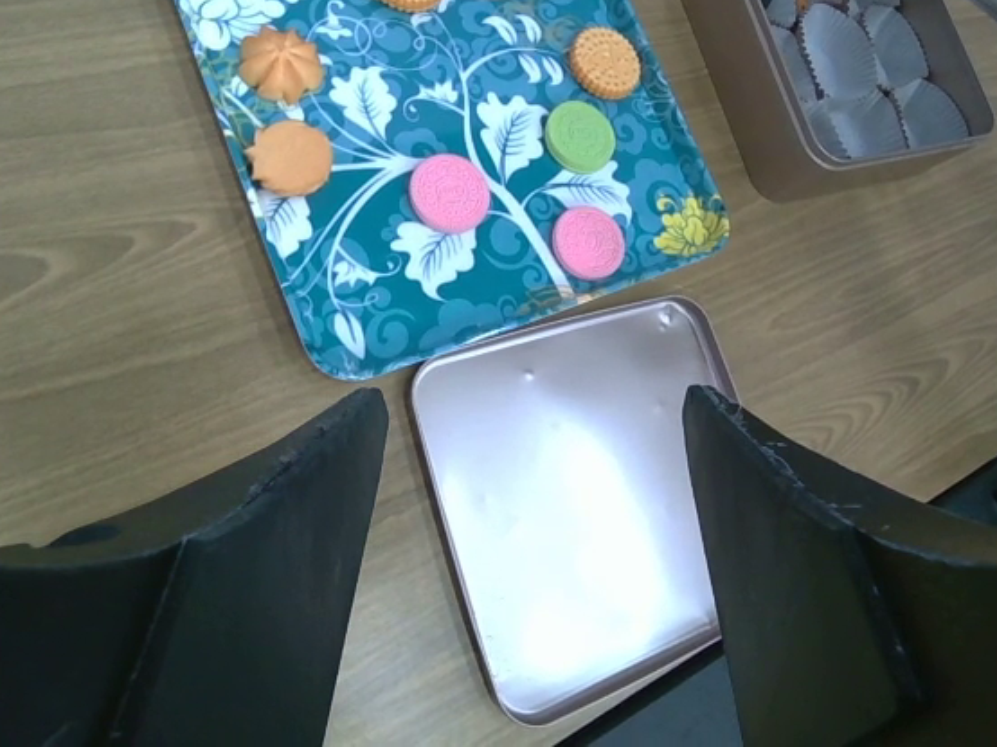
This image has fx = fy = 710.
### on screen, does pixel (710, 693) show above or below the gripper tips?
below

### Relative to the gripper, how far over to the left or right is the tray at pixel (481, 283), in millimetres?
left by 29 mm

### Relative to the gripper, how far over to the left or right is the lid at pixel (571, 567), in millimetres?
right by 18 mm

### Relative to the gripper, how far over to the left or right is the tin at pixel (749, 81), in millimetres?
right by 140 mm

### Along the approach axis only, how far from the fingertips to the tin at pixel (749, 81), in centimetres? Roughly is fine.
about 33 cm

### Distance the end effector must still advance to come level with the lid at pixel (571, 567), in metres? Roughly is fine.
about 0.05 m

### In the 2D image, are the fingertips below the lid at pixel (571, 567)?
no

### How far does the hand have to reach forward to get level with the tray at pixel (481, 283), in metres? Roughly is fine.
about 0.18 m

